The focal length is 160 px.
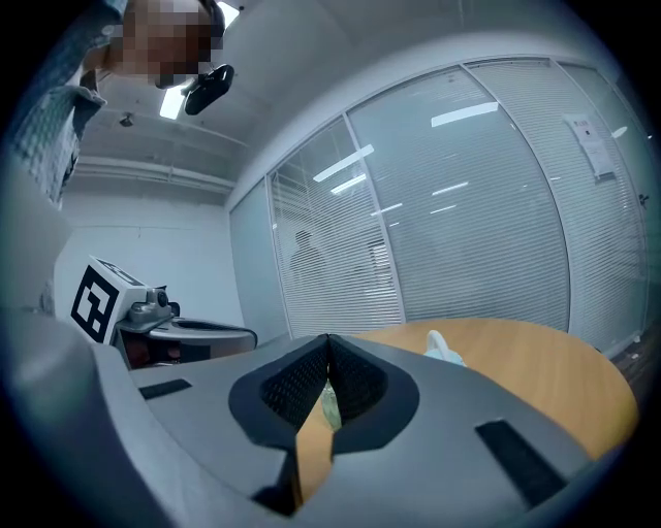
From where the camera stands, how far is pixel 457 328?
52.5 cm

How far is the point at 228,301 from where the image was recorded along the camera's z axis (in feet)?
6.511

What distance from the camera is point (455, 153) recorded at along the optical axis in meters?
0.648

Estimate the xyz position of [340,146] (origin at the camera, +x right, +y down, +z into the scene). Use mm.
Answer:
(72, -900, 1073)

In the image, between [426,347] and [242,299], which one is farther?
[242,299]

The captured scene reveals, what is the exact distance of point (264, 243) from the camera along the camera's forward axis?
1.628 metres

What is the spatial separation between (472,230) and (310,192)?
3.856 ft

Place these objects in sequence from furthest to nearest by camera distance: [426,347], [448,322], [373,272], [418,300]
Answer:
[373,272]
[418,300]
[448,322]
[426,347]

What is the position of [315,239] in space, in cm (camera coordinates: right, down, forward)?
(-12.5, -16.9, 123.6)

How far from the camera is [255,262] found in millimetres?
1749

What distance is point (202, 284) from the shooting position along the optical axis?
1.788m

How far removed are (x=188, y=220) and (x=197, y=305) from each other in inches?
48.80

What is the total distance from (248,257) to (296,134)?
4.990 feet

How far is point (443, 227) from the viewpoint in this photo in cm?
73.8

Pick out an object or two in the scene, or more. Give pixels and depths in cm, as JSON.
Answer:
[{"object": "blue vase", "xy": [443, 350], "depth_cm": 15.8}]

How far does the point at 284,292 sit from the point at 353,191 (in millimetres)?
1097

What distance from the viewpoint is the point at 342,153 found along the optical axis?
3.491 ft

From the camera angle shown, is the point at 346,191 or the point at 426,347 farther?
the point at 346,191
